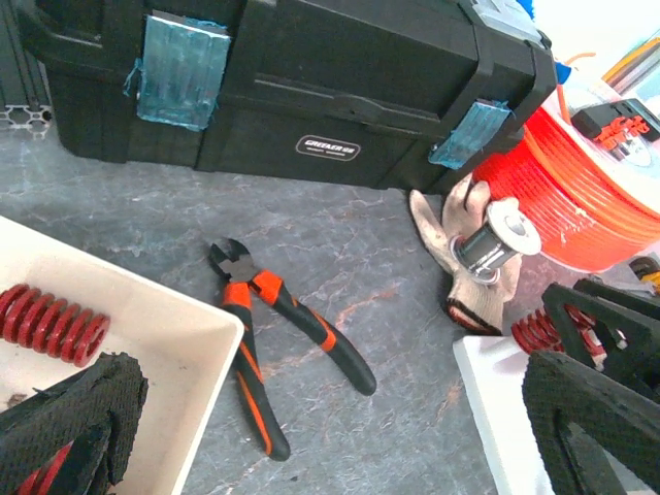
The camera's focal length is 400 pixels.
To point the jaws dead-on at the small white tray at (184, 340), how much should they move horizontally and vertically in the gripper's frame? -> Left by 9.3 cm, down by 8.0 cm
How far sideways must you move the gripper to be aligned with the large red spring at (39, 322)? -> Left by 16.3 cm
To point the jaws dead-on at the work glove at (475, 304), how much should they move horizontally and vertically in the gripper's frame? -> Right by 13.1 cm, down by 14.2 cm
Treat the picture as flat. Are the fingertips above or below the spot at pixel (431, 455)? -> Above
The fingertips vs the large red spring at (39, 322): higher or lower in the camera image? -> Lower
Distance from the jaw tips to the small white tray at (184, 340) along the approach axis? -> ~12.1 cm
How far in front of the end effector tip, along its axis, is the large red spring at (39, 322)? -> ~10.5 cm
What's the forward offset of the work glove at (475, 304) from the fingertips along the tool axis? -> ~25.8 cm
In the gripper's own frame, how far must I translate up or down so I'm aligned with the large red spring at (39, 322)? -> Down by 5.6 cm
